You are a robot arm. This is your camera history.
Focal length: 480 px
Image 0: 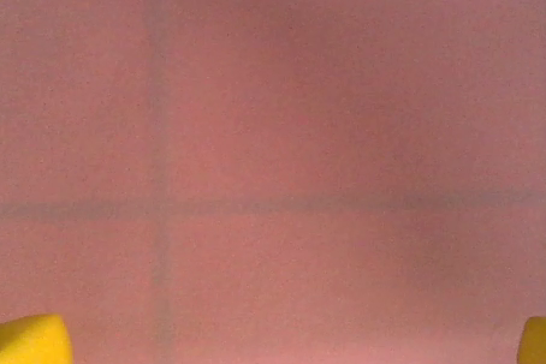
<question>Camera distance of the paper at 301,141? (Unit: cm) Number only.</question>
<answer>11.4</answer>
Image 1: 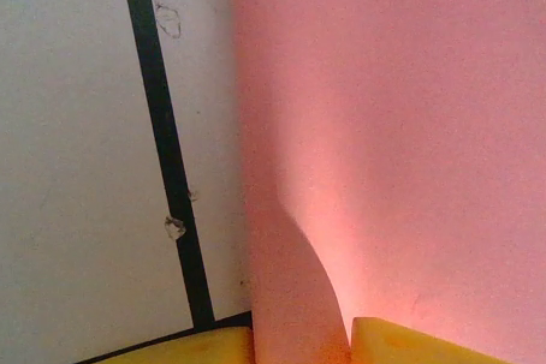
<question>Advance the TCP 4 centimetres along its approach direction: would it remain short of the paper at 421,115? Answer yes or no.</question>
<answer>No</answer>
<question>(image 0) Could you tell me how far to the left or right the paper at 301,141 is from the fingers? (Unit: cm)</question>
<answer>0.2 to the right</answer>
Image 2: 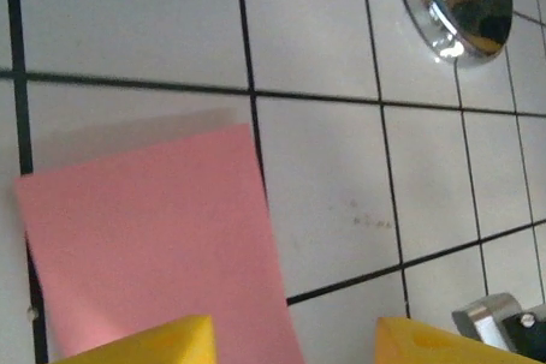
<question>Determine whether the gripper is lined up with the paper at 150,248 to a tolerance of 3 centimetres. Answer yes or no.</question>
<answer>No</answer>
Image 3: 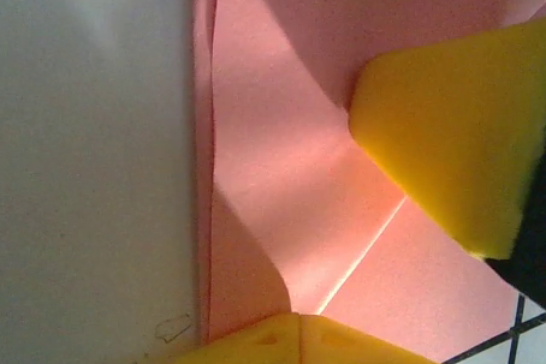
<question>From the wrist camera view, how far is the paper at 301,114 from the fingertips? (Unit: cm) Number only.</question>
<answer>4.4</answer>
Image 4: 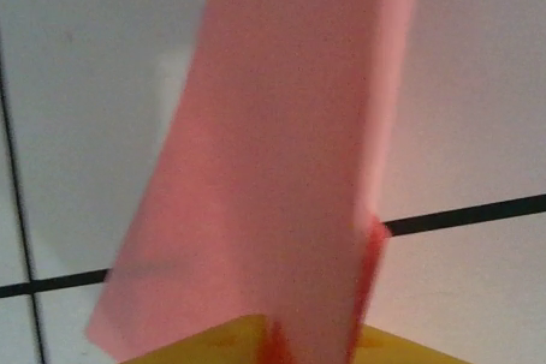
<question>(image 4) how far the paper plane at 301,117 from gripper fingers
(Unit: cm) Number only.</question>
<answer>5.4</answer>
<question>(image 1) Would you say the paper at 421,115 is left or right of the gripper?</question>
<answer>right</answer>
